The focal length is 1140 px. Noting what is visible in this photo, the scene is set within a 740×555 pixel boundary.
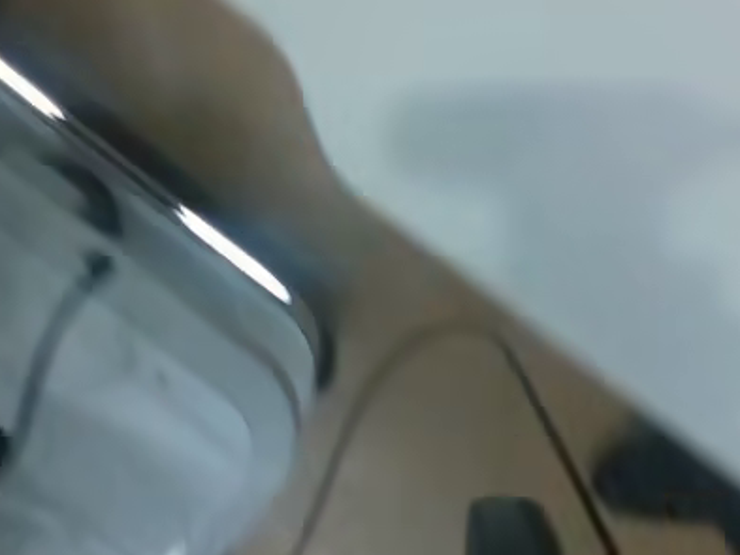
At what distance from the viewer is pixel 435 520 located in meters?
1.22

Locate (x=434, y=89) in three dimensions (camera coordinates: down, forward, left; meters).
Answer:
(-0.061, 0.375, -0.021)

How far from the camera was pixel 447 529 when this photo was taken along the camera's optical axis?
1218 millimetres

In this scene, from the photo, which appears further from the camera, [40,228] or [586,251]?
[40,228]

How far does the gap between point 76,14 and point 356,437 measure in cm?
52.1

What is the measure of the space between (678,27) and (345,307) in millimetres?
823

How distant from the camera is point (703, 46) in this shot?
1.216 ft

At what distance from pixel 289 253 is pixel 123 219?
1.266 feet

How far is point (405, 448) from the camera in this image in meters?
1.20

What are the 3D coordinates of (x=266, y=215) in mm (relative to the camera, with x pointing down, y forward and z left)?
(-64, 1164, 106)

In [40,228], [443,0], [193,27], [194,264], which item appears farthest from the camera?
[193,27]

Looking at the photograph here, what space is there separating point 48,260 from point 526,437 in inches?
25.22

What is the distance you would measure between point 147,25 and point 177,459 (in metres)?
0.58

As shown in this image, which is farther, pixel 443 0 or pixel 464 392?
pixel 464 392

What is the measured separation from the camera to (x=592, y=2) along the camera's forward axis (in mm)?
370

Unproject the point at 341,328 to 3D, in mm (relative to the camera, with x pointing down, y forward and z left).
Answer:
(53, 1181, 29)

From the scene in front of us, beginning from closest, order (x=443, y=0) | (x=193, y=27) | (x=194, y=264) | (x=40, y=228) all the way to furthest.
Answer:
(x=443, y=0) < (x=40, y=228) < (x=194, y=264) < (x=193, y=27)

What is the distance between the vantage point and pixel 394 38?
0.37 metres

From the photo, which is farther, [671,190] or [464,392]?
[464,392]

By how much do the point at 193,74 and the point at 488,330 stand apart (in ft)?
1.30

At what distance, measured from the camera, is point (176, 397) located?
706 millimetres

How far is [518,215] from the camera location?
1.247ft

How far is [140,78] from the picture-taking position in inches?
45.26
